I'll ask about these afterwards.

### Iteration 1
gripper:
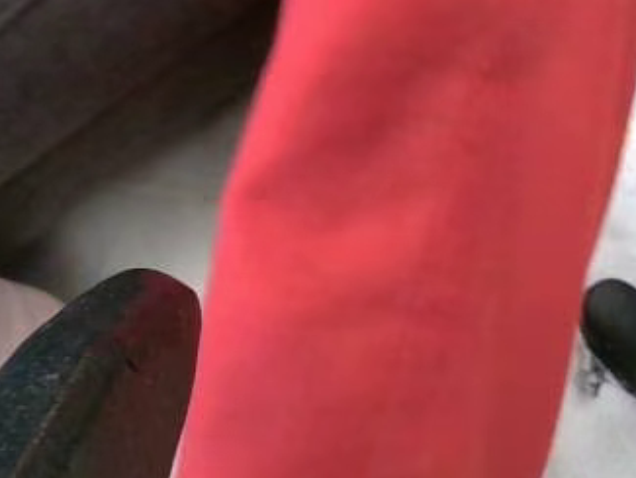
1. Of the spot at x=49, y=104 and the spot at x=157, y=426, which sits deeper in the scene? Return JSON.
{"estimate": "spot at x=49, y=104"}

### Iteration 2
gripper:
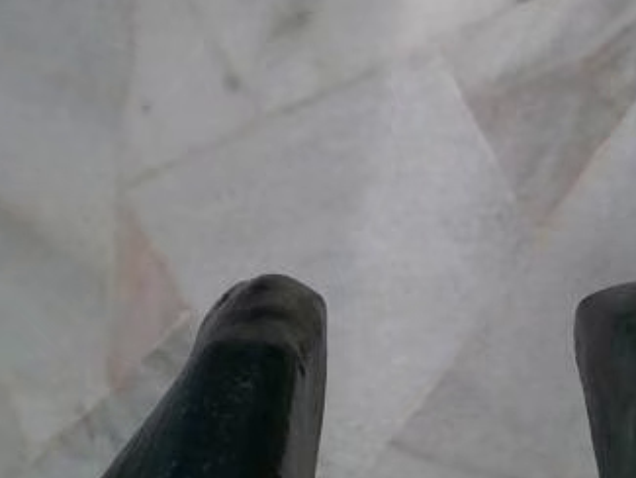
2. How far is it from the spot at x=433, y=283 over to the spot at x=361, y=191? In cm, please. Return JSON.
{"estimate_cm": 9.6}
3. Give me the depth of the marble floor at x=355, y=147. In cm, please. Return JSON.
{"estimate_cm": 64.9}
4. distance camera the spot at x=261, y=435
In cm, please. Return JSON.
{"estimate_cm": 6.4}

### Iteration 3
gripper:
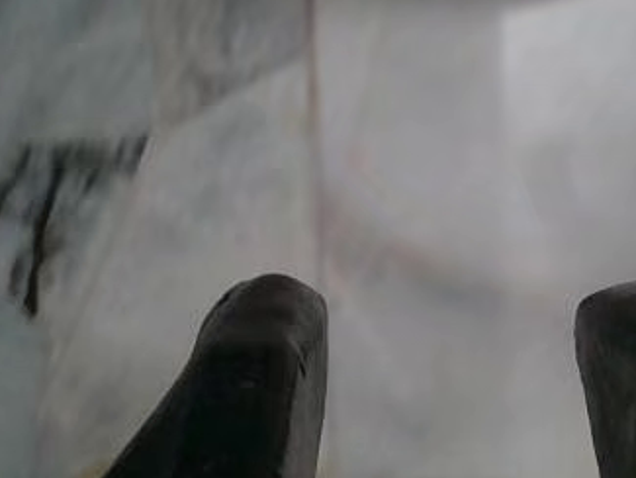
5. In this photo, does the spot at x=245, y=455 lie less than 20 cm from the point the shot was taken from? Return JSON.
{"estimate": true}
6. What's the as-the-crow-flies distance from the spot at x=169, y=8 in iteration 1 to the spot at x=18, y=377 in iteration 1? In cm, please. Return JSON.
{"estimate_cm": 43.2}
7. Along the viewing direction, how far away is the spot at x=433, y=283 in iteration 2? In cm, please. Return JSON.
{"estimate_cm": 64.1}

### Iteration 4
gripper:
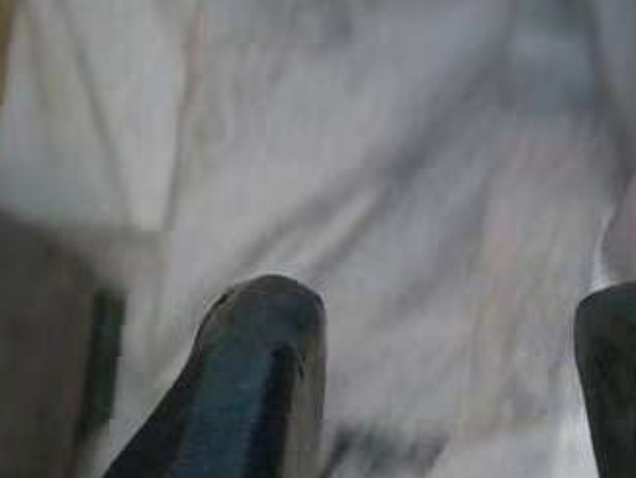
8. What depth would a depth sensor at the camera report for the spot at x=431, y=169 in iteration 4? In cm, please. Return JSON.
{"estimate_cm": 64.0}
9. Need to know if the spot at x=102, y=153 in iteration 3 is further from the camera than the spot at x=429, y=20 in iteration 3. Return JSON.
{"estimate": true}
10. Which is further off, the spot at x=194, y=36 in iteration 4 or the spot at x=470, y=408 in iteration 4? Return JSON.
{"estimate": "spot at x=194, y=36 in iteration 4"}
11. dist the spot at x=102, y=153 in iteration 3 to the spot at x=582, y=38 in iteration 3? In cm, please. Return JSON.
{"estimate_cm": 41.1}
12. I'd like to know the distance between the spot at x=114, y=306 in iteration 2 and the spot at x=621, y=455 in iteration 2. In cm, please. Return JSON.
{"estimate_cm": 68.0}
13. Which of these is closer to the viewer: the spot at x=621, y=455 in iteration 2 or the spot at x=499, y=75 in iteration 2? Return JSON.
{"estimate": "spot at x=621, y=455 in iteration 2"}
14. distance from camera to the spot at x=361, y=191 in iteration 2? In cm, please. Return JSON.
{"estimate_cm": 65.1}
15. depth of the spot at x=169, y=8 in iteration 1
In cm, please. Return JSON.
{"estimate_cm": 47.7}
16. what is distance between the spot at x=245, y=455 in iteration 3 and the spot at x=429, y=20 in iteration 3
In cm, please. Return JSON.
{"estimate_cm": 59.1}
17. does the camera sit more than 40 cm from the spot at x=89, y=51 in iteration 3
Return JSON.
{"estimate": true}
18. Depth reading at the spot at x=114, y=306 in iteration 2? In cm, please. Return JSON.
{"estimate_cm": 72.5}
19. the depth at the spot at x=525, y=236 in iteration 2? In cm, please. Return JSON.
{"estimate_cm": 61.8}
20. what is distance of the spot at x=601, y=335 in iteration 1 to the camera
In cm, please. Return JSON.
{"estimate_cm": 64.4}
